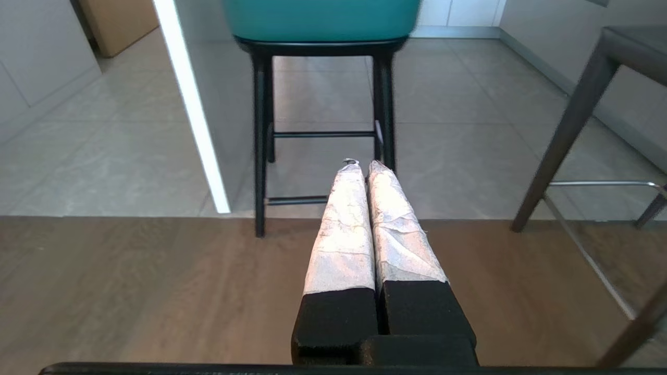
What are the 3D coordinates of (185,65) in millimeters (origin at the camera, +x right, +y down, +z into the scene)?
(-339, -287, 762)

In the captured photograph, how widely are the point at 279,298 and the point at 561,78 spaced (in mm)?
1790

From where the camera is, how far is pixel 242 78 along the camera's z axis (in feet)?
3.892

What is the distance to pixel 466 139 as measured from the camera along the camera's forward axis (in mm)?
1418

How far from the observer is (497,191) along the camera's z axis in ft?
3.841

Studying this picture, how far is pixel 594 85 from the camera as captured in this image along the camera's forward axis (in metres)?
0.720

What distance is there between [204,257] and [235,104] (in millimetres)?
493

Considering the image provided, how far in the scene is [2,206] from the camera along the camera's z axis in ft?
3.638

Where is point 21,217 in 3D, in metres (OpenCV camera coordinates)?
(-1.004, 0.079, 1.069)

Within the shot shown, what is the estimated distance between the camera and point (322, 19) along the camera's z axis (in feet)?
1.996

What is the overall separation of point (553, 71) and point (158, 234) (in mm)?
2024

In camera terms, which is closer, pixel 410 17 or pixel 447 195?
pixel 410 17

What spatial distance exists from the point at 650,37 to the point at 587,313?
24.40 inches

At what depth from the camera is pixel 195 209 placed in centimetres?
108.5

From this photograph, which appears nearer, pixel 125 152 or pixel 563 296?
pixel 563 296

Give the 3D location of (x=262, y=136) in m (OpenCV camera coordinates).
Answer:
(-0.176, -0.136, 0.822)

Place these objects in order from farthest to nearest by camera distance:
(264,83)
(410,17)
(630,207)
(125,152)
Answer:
(125,152), (630,207), (264,83), (410,17)

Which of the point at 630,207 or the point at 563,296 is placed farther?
the point at 630,207

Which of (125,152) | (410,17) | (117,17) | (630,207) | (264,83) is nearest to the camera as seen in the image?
(410,17)

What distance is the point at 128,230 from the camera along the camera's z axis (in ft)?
3.351

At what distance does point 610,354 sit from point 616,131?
113.6 centimetres

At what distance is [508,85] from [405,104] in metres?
0.633

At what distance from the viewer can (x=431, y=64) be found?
2.068 meters
